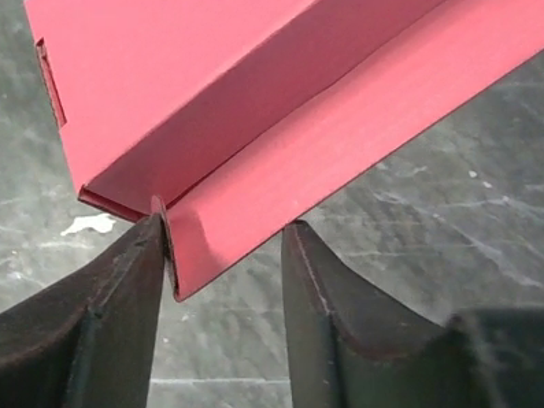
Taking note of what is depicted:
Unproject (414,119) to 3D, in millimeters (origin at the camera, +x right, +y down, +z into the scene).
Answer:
(31, -19, 132)

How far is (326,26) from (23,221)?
0.336 m

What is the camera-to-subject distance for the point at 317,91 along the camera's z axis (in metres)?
0.143

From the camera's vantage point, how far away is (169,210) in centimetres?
15.8

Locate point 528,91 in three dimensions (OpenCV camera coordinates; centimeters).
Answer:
(16.5, -7.3, 38.4)

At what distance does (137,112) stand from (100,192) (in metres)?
0.022

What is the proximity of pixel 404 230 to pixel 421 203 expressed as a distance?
0.067ft

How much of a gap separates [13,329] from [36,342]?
0.035 ft

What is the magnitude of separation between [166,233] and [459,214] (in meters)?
0.257

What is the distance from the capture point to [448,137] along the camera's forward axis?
382 mm

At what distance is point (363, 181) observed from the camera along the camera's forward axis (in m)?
0.381

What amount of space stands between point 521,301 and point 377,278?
0.081 m

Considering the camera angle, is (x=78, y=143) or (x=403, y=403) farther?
(x=78, y=143)

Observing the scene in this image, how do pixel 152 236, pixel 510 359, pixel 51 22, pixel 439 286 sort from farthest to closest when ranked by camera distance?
pixel 439 286, pixel 51 22, pixel 152 236, pixel 510 359

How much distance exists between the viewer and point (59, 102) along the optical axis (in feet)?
0.517

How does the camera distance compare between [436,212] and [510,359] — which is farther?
[436,212]

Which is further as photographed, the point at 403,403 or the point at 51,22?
the point at 51,22

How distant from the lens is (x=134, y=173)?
0.146 metres

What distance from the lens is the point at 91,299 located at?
93 mm

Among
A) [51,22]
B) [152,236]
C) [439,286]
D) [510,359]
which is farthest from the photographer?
[439,286]

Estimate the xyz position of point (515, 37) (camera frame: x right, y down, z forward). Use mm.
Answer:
(52, -36, 126)

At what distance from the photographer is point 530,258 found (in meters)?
0.355

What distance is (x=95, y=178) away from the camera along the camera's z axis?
0.467 ft
